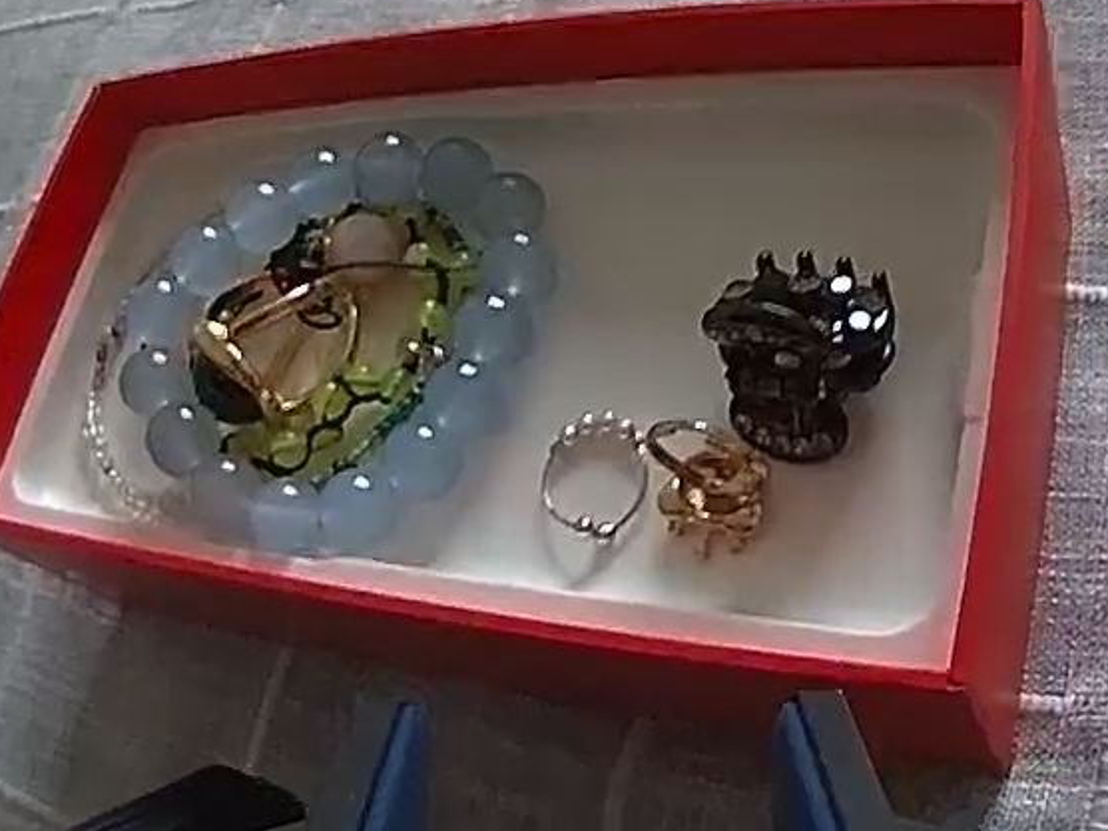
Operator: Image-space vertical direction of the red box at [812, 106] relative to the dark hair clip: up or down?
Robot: Up
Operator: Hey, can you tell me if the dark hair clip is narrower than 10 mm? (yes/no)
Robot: No
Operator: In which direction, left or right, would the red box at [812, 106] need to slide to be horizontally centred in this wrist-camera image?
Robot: Left
